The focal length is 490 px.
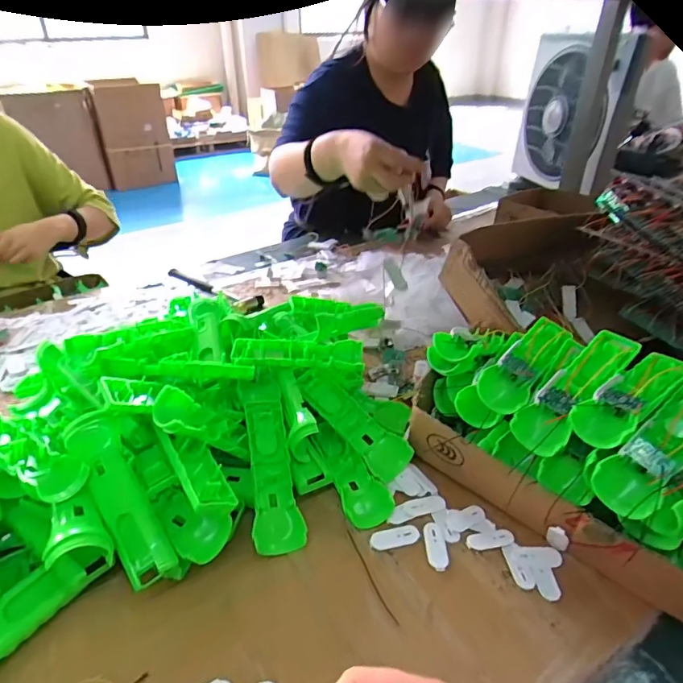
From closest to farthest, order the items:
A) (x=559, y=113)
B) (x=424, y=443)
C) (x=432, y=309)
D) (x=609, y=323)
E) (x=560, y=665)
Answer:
1. (x=560, y=665)
2. (x=424, y=443)
3. (x=609, y=323)
4. (x=432, y=309)
5. (x=559, y=113)

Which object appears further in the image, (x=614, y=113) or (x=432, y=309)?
(x=614, y=113)

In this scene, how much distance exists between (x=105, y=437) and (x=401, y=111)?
952mm

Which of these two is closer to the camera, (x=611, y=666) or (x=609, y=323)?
(x=611, y=666)

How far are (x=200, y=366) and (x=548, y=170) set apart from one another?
3.608ft

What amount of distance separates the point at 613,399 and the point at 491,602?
0.22 m

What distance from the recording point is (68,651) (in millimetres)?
413

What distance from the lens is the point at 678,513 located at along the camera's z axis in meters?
0.38

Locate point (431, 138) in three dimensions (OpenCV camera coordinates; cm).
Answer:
(21.4, -48.3, 116.4)

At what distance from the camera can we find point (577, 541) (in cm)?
46.3

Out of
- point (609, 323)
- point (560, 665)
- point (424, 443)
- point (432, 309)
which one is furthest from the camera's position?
point (432, 309)

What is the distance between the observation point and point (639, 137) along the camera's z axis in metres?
1.58

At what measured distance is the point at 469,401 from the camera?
0.51 m

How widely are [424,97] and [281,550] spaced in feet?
3.35

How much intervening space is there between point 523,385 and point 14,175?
109.1 cm

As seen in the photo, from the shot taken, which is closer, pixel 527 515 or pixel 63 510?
pixel 63 510

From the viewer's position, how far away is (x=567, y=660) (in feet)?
1.33

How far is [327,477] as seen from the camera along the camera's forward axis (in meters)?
0.52

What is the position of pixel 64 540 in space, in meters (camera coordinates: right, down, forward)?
(-0.226, 0.163, 0.399)

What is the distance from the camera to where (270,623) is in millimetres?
429

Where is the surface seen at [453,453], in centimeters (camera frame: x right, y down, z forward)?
(12.1, 12.0, 52.8)

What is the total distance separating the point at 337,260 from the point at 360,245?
68 mm

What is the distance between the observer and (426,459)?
0.56m
